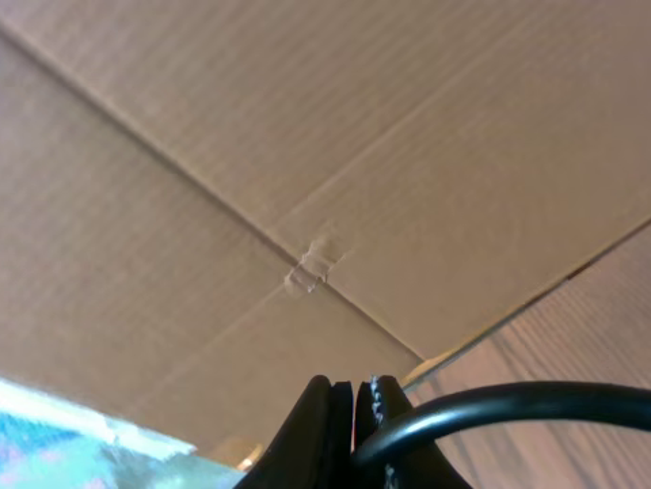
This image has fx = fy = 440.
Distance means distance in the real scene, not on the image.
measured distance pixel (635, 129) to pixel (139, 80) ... 31.7 centimeters.
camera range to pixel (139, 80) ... 22.6 centimeters.
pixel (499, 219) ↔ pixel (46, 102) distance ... 28.8 centimeters.
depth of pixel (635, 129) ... 29.2 centimeters.
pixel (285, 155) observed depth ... 26.4 centimeters.
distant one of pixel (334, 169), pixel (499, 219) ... Pixel (499, 219).
